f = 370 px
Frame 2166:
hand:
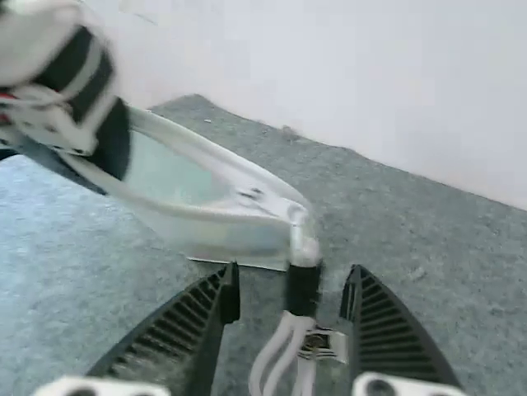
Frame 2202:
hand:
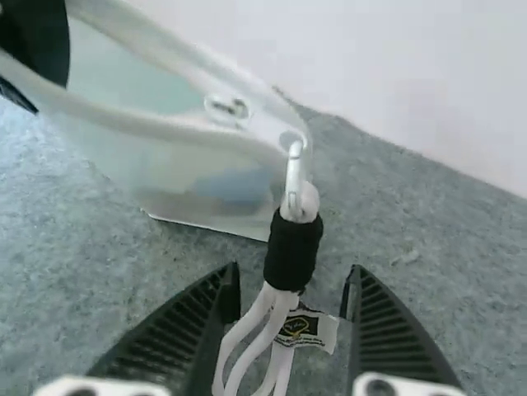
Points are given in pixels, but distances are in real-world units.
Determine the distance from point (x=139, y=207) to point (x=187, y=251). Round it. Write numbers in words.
seven centimetres

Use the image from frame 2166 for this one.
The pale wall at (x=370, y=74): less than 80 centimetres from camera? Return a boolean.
true

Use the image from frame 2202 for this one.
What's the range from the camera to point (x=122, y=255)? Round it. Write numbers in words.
twenty-eight centimetres

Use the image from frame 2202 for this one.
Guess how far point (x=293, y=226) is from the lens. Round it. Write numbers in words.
twelve centimetres

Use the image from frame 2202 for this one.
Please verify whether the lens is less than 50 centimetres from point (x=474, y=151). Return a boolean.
true

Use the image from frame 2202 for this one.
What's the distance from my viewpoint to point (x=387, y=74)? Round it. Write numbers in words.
forty centimetres

